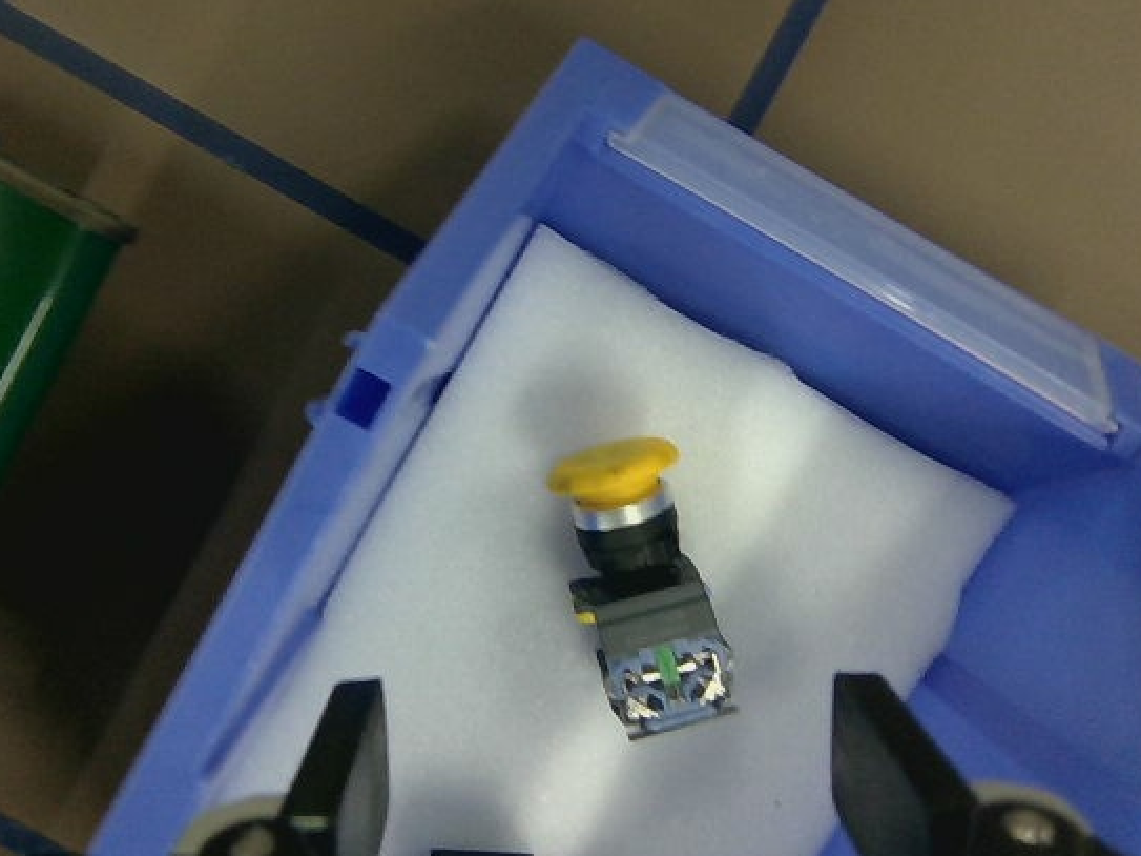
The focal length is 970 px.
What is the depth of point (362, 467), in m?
0.198
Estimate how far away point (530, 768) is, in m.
0.316
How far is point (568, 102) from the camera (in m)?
0.261
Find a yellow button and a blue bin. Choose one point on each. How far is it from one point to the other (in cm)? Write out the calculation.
Yellow button: pixel (610, 476), depth ~ 28.7 cm
Blue bin: pixel (1064, 682), depth ~ 26.4 cm
Difference in the image plane ~ 13.3 cm
Depth difference = 28.7 - 26.4 = 2.3 cm
Straight-line distance = sqrt(difference in the image plane**2 + depth difference**2) = sqrt(13.3**2 + 2.3**2) = 13.5 cm
